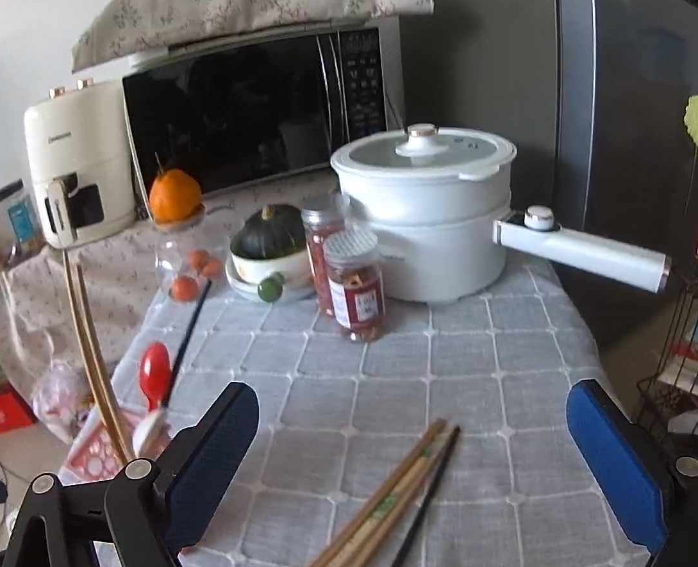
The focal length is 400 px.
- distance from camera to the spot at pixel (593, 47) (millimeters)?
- about 383 mm
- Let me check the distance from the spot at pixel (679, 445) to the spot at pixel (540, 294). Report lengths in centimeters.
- about 28.1 cm
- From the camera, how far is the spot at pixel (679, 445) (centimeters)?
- about 32.5 cm
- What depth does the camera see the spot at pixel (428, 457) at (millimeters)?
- about 310 mm
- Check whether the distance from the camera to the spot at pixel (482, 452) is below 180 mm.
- no
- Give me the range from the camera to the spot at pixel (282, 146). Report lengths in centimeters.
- about 65.1 cm
